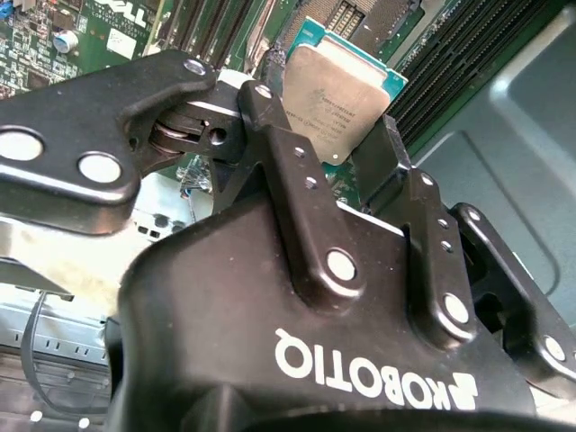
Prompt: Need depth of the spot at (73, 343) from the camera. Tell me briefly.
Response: Looks like 0.246 meters.

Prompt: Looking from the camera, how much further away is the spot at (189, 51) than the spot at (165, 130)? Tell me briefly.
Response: By about 0.091 meters.

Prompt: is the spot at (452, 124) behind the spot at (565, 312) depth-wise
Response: Yes

